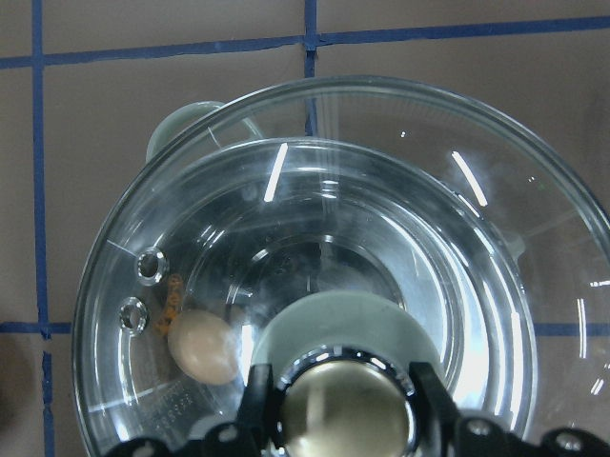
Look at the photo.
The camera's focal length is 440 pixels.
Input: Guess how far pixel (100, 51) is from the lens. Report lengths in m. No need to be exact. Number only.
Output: 0.38
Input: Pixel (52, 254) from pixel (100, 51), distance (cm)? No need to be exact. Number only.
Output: 18
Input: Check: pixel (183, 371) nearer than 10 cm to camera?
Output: No
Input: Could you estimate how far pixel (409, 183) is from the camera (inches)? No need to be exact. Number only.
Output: 9
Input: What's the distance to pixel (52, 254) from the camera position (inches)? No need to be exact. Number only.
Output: 15
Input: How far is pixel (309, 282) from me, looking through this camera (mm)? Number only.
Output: 281
